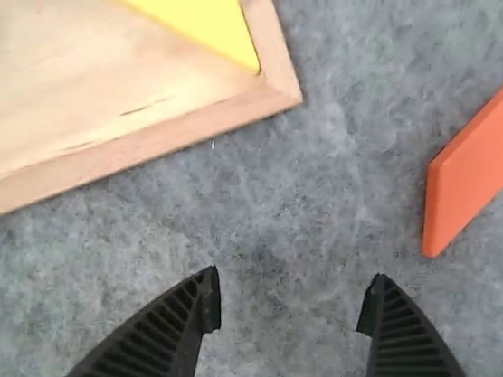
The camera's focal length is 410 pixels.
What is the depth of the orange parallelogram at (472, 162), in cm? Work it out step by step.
Real size: about 2.8 cm
Opposite edges: (450, 141), (501, 189)
Size in pixels = sqrt((501 - 450)^2 + (189 - 141)^2) = 70 px
Distance from the camera = focal length * real size / size in pixels = 410 * 2.8 / 70 = 16.4 cm
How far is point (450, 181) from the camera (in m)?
0.152
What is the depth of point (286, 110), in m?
0.145
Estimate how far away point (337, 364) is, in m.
0.163
